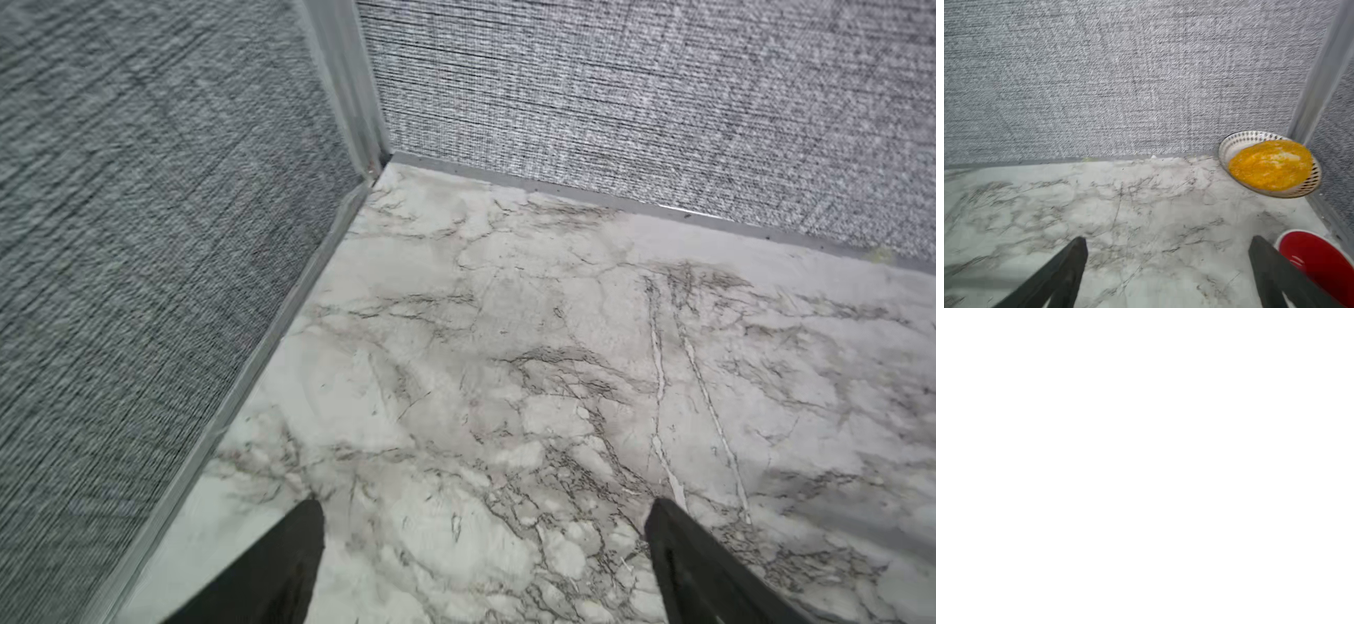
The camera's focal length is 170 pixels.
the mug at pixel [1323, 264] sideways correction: 19.6cm to the right
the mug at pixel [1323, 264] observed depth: 21.9cm
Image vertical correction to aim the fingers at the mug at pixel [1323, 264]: down
